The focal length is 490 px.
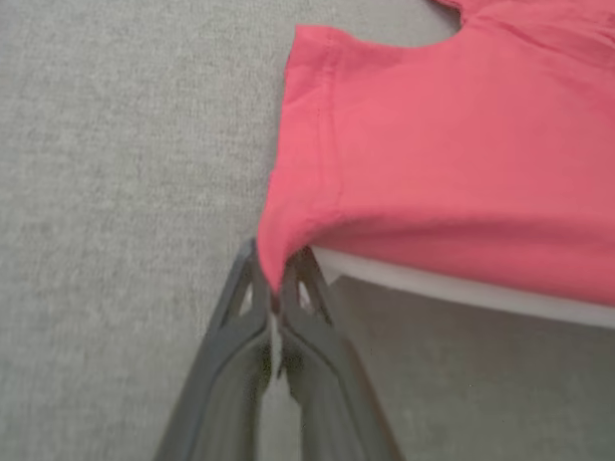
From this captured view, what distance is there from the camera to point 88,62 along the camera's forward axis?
159 mm

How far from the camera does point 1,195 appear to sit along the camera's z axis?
0.13 metres

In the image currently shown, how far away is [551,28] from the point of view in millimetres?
232

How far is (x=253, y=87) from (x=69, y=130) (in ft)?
0.22

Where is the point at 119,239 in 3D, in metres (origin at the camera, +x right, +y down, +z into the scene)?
(-0.053, 0.003, 0.133)

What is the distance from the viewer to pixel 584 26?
0.792ft

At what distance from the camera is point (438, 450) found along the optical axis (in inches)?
5.34

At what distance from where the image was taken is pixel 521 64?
0.21 meters

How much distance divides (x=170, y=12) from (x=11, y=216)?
105mm

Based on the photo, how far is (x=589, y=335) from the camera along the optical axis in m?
0.17

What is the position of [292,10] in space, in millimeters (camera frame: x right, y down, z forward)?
(-7, -96, 208)

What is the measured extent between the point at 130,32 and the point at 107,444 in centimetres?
13.9

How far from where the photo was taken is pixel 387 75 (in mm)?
191

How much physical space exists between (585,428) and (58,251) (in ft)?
0.53

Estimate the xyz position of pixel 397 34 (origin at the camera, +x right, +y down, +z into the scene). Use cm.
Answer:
(4.1, -9.0, 22.3)

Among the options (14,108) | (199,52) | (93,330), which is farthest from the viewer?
(199,52)

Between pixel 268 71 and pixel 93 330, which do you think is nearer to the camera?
pixel 93 330

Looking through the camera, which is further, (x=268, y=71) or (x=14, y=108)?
(x=268, y=71)

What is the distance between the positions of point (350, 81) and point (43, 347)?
5.41 inches

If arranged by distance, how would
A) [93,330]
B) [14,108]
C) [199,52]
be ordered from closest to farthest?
[93,330] → [14,108] → [199,52]

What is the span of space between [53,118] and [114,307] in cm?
6.5

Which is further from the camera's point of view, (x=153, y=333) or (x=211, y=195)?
(x=211, y=195)

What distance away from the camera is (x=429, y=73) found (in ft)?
0.64
